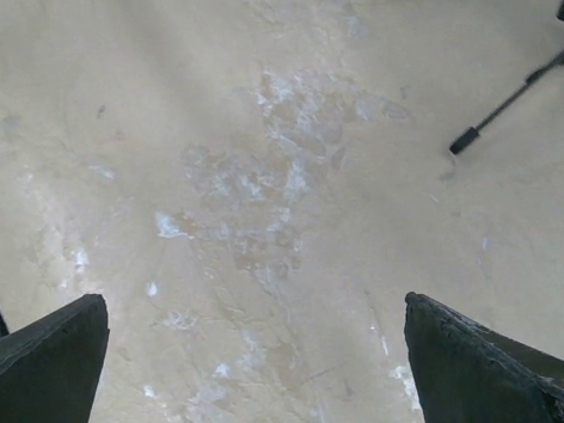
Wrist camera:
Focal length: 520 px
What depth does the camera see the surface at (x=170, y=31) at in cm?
about 42.3 cm
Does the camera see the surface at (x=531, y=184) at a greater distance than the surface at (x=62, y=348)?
yes
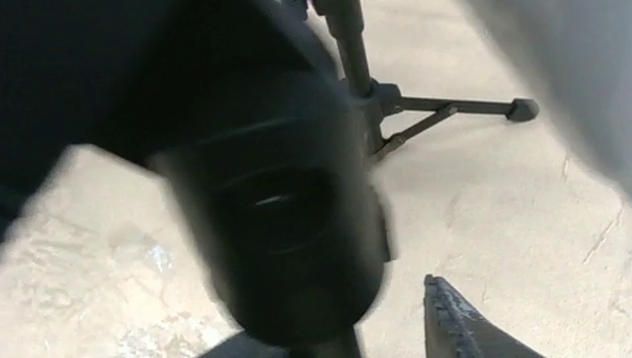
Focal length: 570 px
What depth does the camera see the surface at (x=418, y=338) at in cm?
about 31.8 cm
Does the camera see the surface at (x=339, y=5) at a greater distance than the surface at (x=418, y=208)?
no
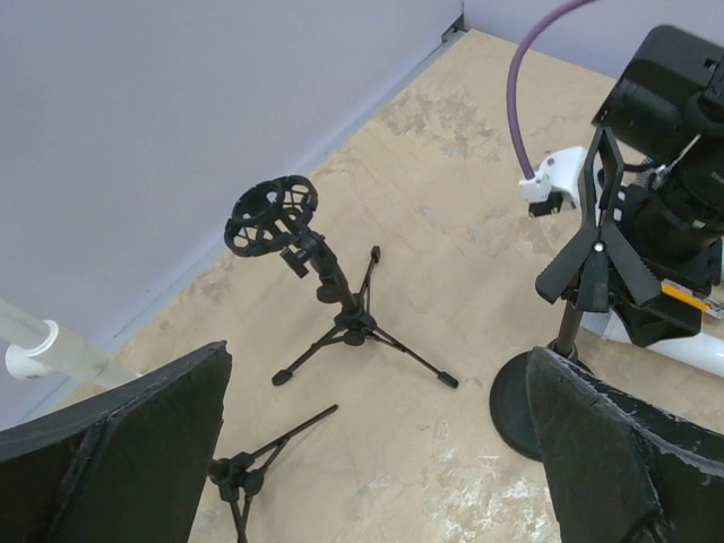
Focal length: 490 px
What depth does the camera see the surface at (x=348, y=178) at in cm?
about 68.2 cm
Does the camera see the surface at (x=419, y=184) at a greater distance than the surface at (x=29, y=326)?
yes
